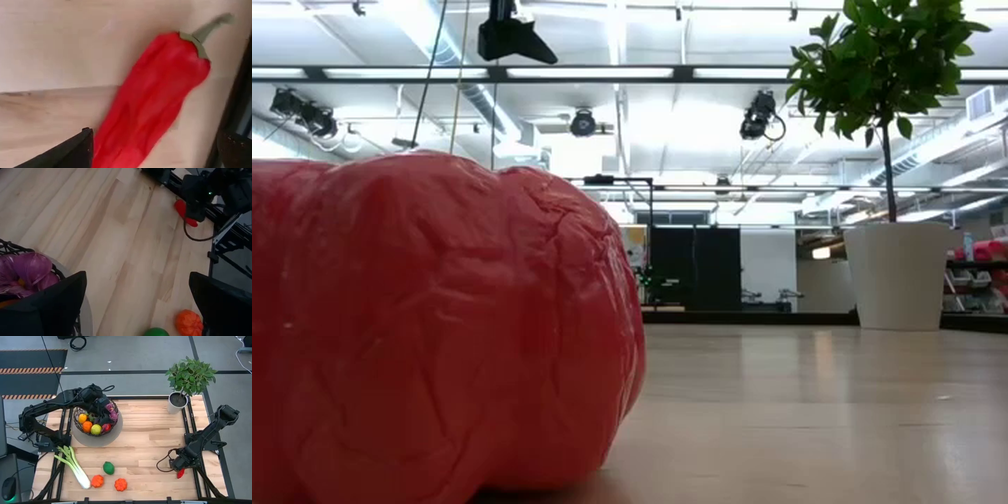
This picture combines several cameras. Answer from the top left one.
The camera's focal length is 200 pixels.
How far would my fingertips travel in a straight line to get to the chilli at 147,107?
1.7cm.
